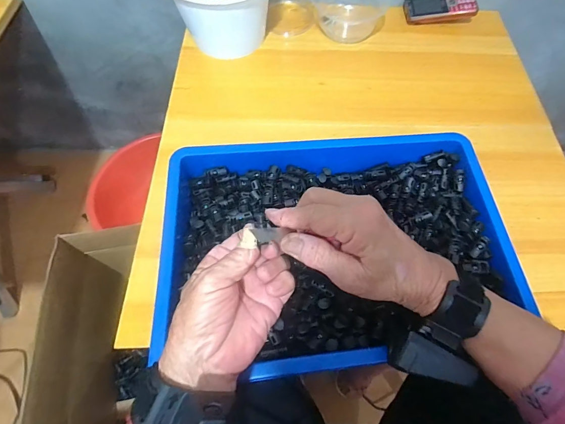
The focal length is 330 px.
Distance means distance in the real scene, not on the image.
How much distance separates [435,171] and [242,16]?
384mm

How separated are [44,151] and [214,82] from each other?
32.15 inches

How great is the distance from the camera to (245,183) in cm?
41.4

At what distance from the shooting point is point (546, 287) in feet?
1.275

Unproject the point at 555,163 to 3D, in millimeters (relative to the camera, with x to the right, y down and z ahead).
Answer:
(407, -72, 452)

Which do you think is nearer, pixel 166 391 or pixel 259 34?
pixel 166 391

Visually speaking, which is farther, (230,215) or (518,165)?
(518,165)

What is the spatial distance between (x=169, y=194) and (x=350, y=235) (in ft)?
0.704

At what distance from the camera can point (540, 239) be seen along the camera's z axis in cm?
40.7

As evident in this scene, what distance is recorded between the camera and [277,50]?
57.5cm

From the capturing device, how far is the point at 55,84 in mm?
862

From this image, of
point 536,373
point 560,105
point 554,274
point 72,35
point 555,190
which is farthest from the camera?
point 560,105

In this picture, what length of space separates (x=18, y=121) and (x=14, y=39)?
329mm

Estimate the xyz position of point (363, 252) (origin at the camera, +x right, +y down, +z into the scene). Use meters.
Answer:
(0.063, 0.031, 0.253)

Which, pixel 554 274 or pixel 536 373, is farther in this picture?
pixel 554 274

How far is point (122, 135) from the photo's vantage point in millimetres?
1036

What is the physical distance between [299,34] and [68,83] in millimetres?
585

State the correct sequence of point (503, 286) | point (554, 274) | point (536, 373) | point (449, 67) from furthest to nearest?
1. point (449, 67)
2. point (554, 274)
3. point (503, 286)
4. point (536, 373)

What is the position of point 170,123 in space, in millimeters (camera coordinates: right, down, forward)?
(-157, -128, 488)

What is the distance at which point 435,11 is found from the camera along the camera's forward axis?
0.580 meters

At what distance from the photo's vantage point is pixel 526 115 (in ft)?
1.588

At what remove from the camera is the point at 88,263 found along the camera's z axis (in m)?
0.736

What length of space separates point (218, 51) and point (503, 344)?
0.559m
